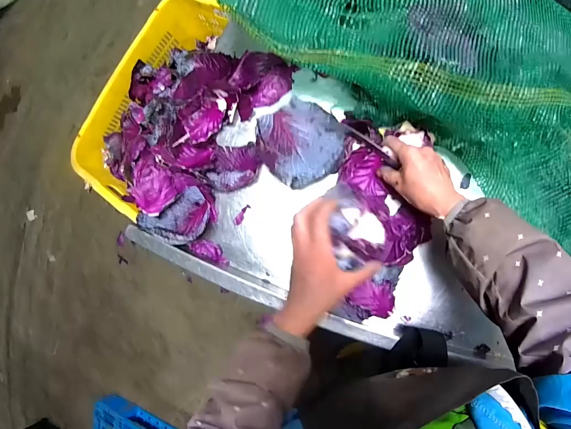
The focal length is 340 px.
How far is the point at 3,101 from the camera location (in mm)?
1656

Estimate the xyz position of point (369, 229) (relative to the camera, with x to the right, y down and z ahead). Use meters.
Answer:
(0.092, 0.017, 0.367)

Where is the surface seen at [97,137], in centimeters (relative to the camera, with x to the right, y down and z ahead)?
(-54.5, -20.9, 85.4)

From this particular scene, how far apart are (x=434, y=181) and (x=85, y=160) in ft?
2.894

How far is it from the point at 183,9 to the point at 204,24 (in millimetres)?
112

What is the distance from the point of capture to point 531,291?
239 mm

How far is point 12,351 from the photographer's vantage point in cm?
155.2

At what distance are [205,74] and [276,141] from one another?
0.593 feet

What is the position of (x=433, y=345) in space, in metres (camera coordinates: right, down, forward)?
(0.176, 0.161, 0.361)

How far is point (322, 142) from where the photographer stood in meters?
0.465

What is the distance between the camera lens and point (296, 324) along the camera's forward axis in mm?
358

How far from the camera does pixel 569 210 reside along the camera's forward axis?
325mm

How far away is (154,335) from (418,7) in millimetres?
1496

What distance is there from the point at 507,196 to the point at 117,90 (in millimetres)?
955

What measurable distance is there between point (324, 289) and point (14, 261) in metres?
2.104

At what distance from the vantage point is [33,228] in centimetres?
152.8

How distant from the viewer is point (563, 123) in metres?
0.329

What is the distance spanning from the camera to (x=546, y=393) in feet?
0.587
